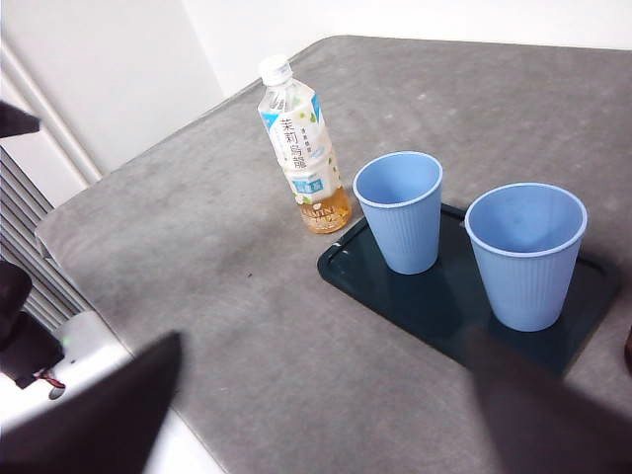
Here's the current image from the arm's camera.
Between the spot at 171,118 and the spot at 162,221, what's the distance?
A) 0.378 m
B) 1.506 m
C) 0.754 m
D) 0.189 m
C) 0.754 m
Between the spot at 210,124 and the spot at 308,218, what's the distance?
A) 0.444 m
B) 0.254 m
A) 0.444 m
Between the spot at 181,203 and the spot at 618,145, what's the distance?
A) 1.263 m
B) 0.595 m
B) 0.595 m
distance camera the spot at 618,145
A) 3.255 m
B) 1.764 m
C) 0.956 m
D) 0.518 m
D) 0.518 m
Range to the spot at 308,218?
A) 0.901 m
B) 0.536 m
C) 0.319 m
B) 0.536 m
